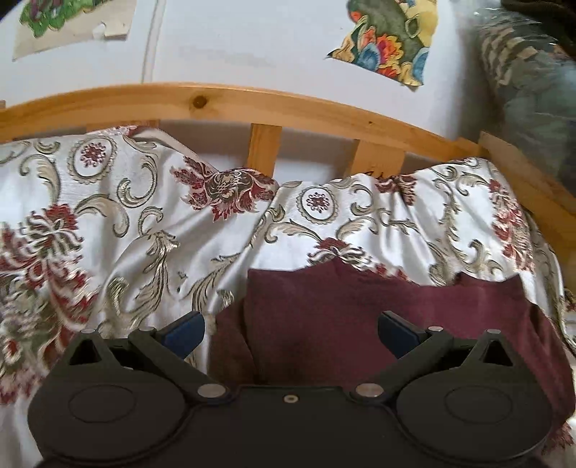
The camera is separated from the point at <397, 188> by 17.1in.
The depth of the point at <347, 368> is 8.5in.
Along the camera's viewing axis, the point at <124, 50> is 10.9in out.
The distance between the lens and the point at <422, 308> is 10.6in.
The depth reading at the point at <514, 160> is 18.0in.
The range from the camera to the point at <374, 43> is 15.6in.
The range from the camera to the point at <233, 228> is 12.4in.
